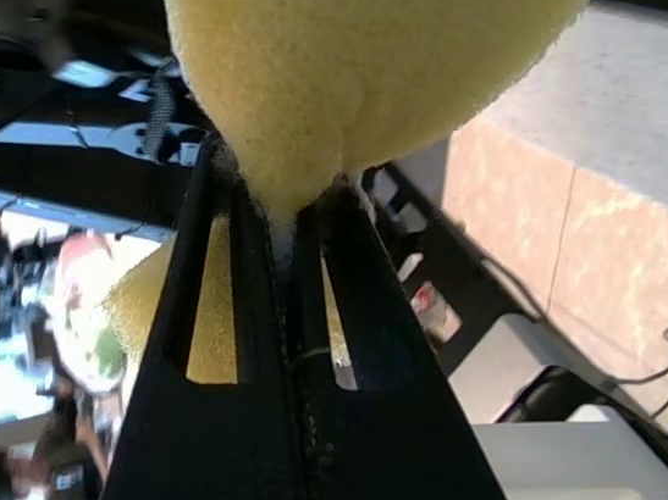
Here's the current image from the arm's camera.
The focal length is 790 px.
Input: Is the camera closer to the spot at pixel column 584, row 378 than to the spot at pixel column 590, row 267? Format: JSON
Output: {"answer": true}
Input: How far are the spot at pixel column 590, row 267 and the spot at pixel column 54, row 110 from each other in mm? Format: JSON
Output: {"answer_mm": 1532}
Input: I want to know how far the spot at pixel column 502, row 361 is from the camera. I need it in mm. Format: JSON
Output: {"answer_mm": 626}
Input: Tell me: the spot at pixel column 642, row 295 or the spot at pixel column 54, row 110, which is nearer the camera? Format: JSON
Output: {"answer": "spot at pixel column 54, row 110"}
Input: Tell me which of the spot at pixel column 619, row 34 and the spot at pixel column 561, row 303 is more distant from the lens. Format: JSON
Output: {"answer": "spot at pixel column 561, row 303"}
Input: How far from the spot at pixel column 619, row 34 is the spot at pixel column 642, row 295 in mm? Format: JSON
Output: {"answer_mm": 1233}
